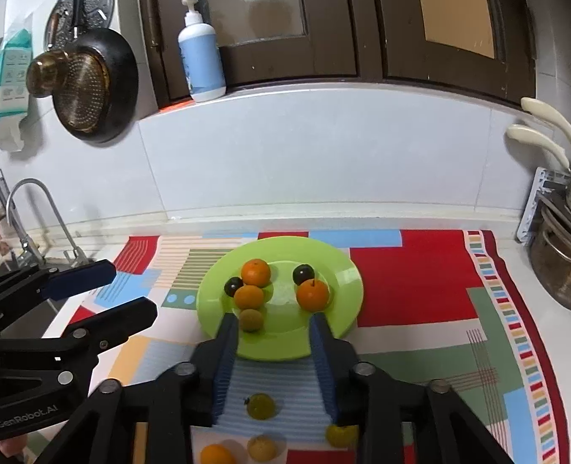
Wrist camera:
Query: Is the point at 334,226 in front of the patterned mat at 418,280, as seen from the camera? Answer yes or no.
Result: No
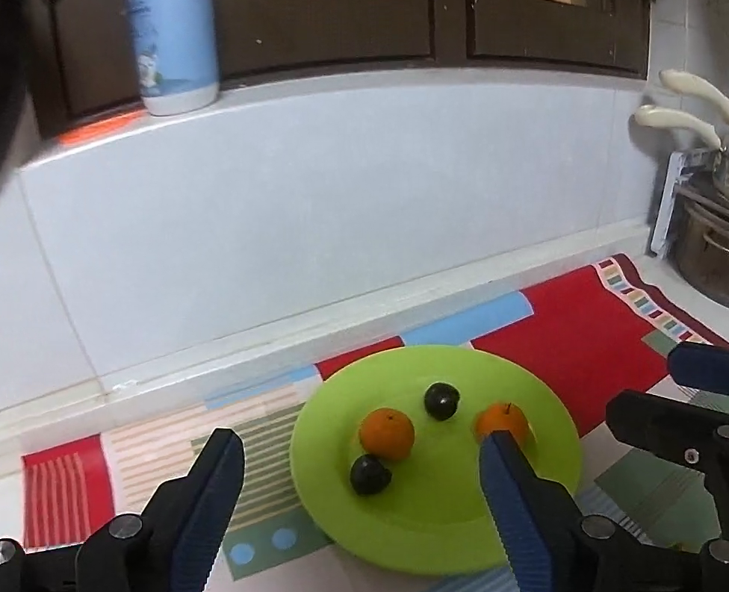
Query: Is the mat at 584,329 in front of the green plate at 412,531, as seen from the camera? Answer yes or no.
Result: No
